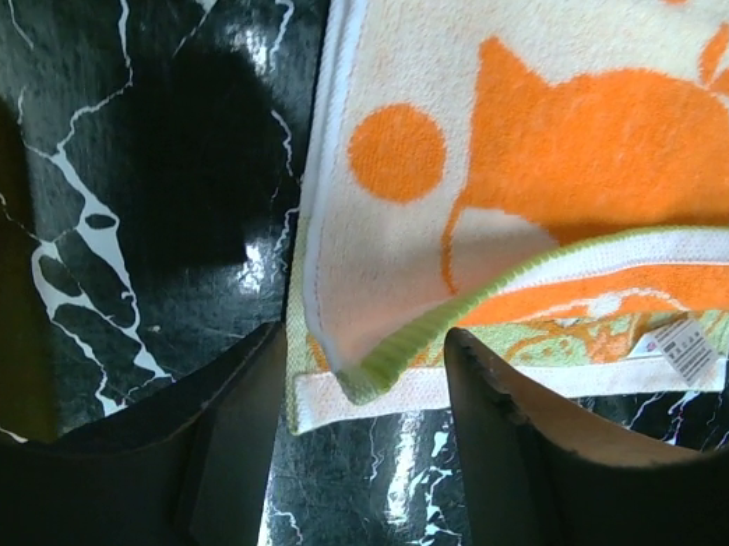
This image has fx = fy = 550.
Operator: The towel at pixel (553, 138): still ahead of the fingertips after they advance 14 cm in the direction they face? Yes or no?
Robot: no
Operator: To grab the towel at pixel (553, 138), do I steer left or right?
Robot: right
